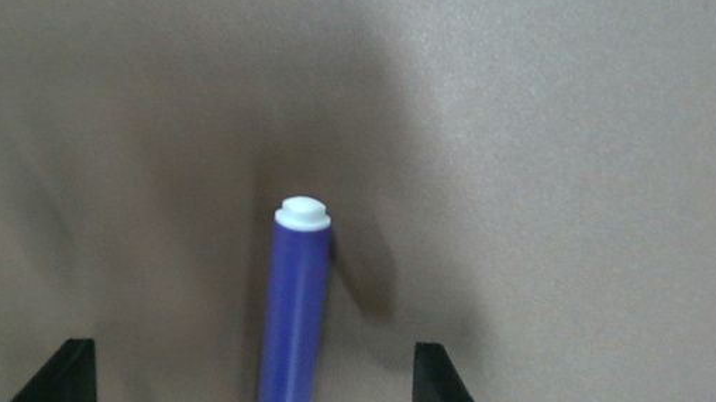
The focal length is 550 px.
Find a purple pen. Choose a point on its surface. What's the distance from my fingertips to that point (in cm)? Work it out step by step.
Where the fingertips would meet: at (256, 355), depth ≈ 16.4 cm
Purple pen: at (300, 251), depth ≈ 13.9 cm
Forward = object depth − fingertip depth = 13.9 − 16.4 = -2.5 cm
Right of the fingertips ≈ 1.3 cm
Down from the fingertips ≈ -3.6 cm
Distance = √(forward² + right² + down²) = √((-2.5)² + 1.3² + (-3.6)²) = 4.6 cm
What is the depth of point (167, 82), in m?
0.14
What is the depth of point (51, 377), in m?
0.13
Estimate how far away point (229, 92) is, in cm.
14.4
